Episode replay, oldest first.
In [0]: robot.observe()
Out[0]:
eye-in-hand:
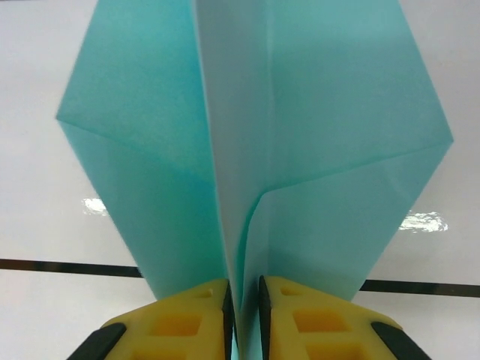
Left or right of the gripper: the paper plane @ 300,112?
Right
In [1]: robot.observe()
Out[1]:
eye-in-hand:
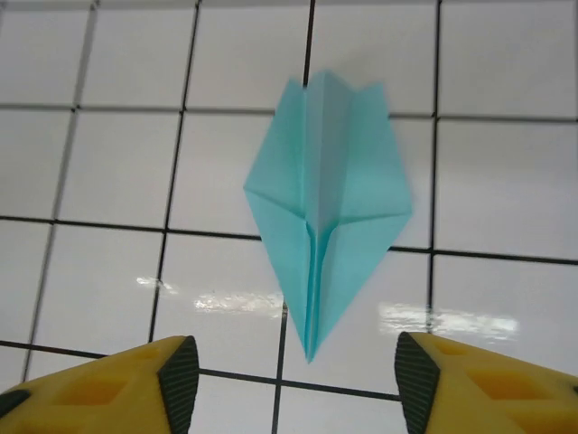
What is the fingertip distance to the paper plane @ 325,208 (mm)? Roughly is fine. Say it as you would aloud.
One hundred sixty-eight millimetres
